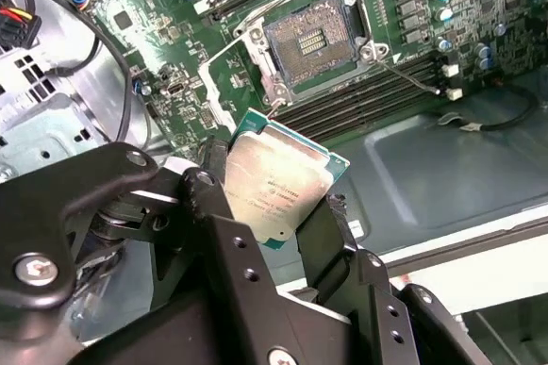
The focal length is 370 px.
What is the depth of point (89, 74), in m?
0.31
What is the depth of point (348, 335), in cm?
8.9
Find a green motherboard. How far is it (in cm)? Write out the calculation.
Pixel: (299, 51)
Edge pixels: (131, 69), (532, 69)
Size in the image = 532 - 131 = 401 px
Real size ≈ 31.3 cm
Distance = focal length * real size / size in the image = 370 * 31.3 / 401 = 28.9 cm
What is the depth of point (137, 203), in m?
0.10
